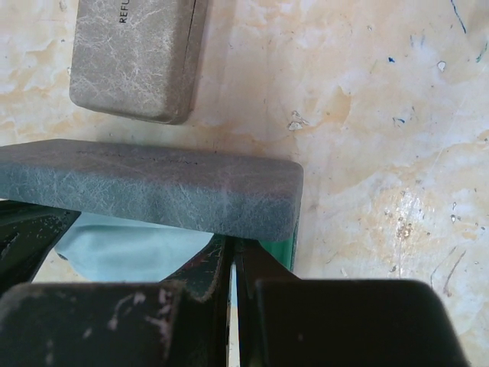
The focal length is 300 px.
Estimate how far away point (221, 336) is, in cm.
5.4
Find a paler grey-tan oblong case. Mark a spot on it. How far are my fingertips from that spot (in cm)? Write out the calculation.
Where the fingertips would meet: at (236, 226), depth: about 14.9 cm
Paler grey-tan oblong case: at (136, 49), depth: about 16.2 cm
Forward = object depth - fingertip depth = 16.2 - 14.9 = 1.3 cm
Right of the fingertips: about -5.5 cm
Down from the fingertips: about -9.5 cm
Distance = sqrt(forward^2 + right^2 + down^2) = sqrt(1.3^2 + (-5.5)^2 + (-9.5)^2) = 11.1 cm
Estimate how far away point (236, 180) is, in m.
0.118
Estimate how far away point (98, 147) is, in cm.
17.2
